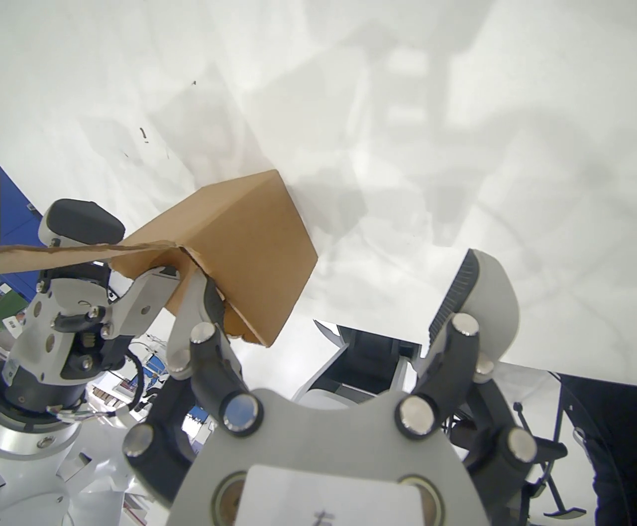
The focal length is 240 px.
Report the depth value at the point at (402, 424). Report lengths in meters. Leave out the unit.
0.054
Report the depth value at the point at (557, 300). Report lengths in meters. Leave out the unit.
0.138
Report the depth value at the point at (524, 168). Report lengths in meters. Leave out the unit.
0.102
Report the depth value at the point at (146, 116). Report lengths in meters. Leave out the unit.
0.157
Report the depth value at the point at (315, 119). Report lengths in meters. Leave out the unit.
0.120
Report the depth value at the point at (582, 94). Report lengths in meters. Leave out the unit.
0.079
